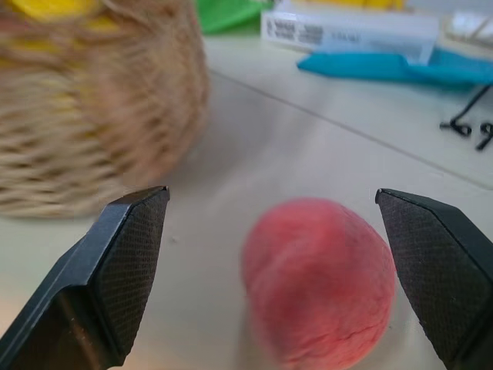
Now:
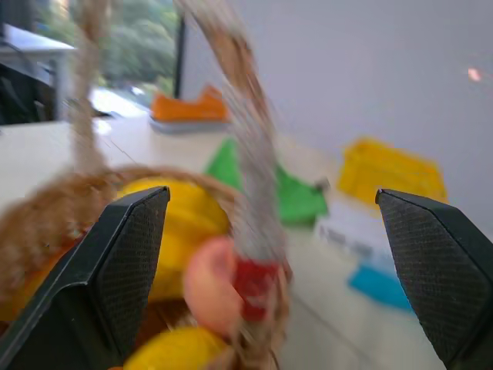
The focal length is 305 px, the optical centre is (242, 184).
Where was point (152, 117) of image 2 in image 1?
out of view
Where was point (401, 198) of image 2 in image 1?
on the gripper
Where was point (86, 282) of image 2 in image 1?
on the gripper
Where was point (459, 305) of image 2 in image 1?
on the gripper
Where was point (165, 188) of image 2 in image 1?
on the gripper
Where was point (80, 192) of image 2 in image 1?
out of view
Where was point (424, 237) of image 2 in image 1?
on the gripper
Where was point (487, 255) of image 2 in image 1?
on the gripper
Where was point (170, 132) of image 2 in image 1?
out of view
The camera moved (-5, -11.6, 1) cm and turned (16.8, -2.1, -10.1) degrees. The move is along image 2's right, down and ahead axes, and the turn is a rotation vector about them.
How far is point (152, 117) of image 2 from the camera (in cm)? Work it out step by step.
In image 1: out of view, so can't triangulate
Depth by eye ≈ 59.5 cm
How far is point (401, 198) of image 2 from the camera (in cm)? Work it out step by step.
In image 1: it moves with the camera, so can't triangulate
Depth by eye ≈ 8.8 cm
